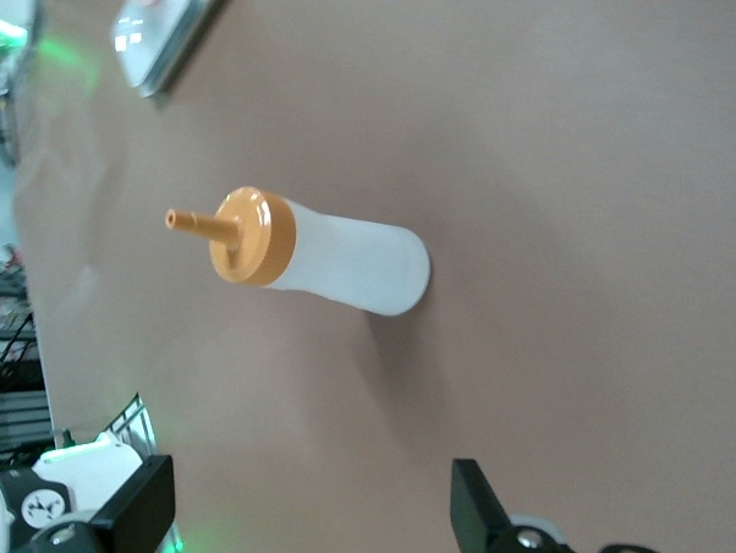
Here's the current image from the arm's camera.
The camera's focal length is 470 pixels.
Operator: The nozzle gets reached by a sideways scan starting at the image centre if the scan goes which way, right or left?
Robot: left
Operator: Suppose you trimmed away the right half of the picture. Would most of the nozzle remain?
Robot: yes
